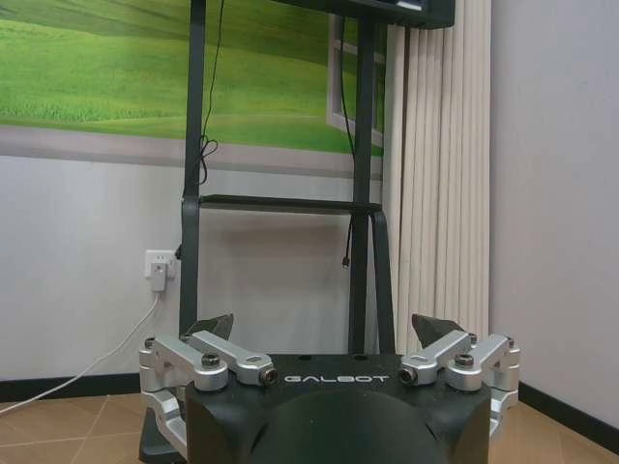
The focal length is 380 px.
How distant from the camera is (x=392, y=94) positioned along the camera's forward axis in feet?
4.034

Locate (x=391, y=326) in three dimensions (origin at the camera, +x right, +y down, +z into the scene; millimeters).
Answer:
(232, 245, 1046)

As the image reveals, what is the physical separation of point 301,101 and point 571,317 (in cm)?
102.3

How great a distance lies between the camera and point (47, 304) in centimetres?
107.9

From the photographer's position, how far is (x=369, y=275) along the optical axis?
1.243 metres

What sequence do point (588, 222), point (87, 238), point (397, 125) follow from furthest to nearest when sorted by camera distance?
1. point (397, 125)
2. point (87, 238)
3. point (588, 222)

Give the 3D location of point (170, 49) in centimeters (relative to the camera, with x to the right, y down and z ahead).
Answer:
(-41.1, -56.8, 113.6)

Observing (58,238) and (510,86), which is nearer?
(58,238)

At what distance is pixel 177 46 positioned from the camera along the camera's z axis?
1.141 metres

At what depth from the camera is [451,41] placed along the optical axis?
1.235m

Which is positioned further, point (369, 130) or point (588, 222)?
point (369, 130)

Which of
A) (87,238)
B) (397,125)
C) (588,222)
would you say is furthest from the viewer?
(397,125)

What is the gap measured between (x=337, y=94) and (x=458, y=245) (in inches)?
25.59

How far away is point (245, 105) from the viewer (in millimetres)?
1201

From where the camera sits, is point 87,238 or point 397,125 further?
point 397,125

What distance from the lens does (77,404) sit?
3.475 ft

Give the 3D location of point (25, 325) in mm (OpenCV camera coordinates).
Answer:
(-798, 249, 1067)

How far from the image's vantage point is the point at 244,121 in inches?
47.31

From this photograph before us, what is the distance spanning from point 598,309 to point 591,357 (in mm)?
128

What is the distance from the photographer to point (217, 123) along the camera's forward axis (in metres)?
1.181

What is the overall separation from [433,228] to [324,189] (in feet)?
1.250

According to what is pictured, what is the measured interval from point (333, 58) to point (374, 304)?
835 millimetres

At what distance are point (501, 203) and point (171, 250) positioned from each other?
108.5 centimetres
